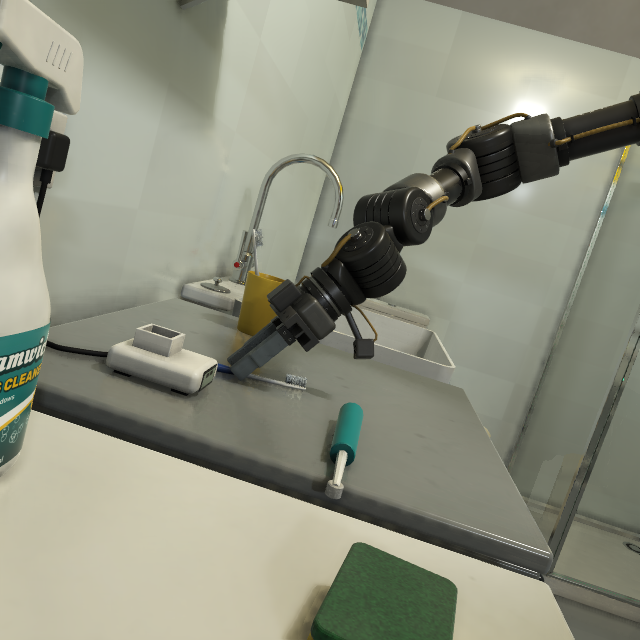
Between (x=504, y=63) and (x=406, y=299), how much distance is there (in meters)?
1.191

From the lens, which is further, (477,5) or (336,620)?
(477,5)

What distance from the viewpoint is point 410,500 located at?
521 millimetres

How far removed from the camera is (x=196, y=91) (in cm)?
101.8

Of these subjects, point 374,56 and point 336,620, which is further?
point 374,56

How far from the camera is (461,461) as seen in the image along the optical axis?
669 mm

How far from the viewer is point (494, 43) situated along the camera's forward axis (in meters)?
2.761

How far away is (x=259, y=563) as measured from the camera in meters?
0.361

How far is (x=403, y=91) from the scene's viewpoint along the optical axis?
2.831 meters

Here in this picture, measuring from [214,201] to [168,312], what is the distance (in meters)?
0.409

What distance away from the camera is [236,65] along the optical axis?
1.174 metres

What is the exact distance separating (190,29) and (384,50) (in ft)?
7.000

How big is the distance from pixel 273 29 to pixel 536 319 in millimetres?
2044

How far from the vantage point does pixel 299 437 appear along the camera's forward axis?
1.943ft

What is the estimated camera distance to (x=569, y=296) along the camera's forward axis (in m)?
2.851

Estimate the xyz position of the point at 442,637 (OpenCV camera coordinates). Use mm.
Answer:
(60, 155, 289)

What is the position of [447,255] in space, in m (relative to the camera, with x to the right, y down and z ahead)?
(0.624, -0.316, 2.901)

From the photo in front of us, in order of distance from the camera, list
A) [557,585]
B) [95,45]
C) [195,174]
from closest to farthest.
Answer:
[95,45] < [195,174] < [557,585]

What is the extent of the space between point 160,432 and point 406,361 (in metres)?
0.763

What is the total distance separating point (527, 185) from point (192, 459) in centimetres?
265.8

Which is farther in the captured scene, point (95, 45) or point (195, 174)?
point (195, 174)

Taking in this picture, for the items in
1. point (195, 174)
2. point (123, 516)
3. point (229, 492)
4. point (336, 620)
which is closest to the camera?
point (336, 620)

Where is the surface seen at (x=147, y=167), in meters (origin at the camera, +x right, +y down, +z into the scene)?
(-0.268, -0.237, 0.921)
